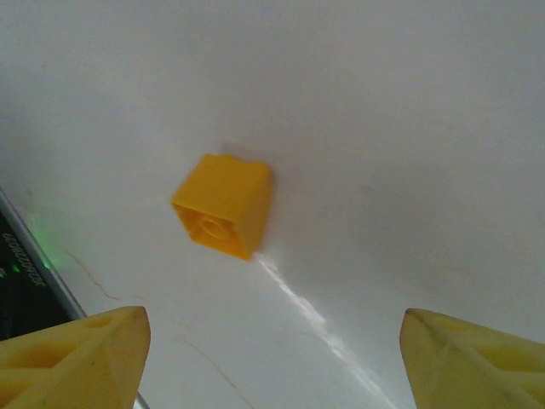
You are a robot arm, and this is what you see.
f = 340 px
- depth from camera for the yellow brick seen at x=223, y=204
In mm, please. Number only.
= 132
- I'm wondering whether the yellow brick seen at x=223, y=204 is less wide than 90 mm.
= yep
